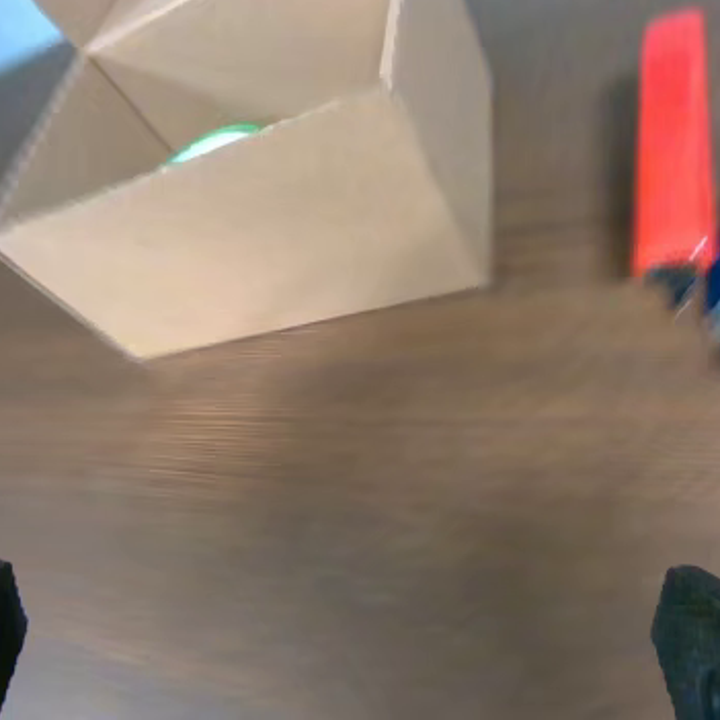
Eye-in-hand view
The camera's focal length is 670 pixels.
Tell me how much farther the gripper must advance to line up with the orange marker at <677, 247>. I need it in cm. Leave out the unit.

12.7

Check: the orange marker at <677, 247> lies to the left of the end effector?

No.

